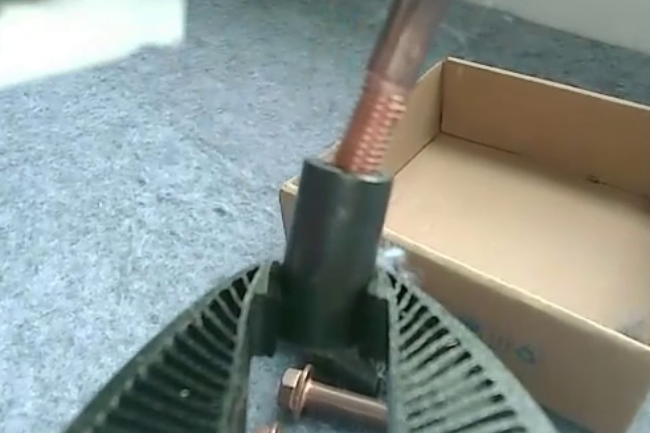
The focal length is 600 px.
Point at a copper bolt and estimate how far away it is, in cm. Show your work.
Pixel: (302, 392)
Opposite edges: (280, 389), (377, 400)
Apparent size = sqrt((377 - 280)^2 + (400 - 389)^2) = 98 px
Physical size ≈ 3.6 cm
Depth = focal length * physical size / apparent size = 600 * 3.6 / 98 = 22.0 cm
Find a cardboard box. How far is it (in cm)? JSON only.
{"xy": [555, 207], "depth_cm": 31.3}
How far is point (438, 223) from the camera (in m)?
0.31
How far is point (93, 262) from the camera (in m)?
0.29
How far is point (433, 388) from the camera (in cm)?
8.8
